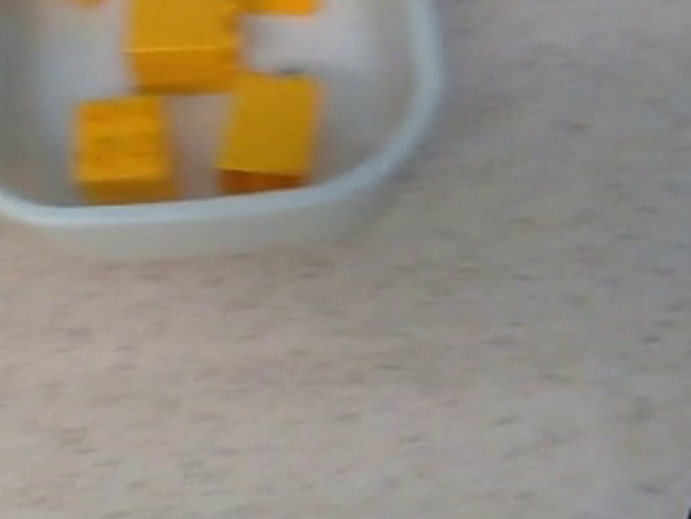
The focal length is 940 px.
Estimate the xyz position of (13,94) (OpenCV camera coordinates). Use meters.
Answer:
(-0.131, -0.065, 0.353)

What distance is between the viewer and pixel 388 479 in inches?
12.35

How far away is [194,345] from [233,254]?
36 mm

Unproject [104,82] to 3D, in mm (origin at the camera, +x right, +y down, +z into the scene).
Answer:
(-98, -71, 367)

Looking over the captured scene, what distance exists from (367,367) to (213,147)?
10.2 centimetres

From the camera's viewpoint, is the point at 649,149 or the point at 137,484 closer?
the point at 137,484

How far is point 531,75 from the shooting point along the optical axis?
0.373 m

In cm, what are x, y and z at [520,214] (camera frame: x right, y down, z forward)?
(6.2, -1.7, 35.1)

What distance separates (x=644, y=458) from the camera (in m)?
0.319

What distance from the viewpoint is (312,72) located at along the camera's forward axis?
369 millimetres

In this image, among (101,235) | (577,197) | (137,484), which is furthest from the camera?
(577,197)

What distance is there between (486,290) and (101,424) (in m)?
0.141

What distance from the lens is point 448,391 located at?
0.325m

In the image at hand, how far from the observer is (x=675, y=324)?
1.103ft

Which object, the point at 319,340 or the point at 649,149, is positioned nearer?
the point at 319,340

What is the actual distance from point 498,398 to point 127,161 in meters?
0.147

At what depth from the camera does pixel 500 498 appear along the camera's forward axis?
313 mm

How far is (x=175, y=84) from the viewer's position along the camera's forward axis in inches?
14.00

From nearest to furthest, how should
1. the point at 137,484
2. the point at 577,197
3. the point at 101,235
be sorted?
1. the point at 101,235
2. the point at 137,484
3. the point at 577,197

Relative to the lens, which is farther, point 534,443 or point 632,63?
point 632,63

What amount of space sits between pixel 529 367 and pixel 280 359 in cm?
8.3

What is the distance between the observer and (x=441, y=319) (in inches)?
13.18

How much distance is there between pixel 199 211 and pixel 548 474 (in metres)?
0.141
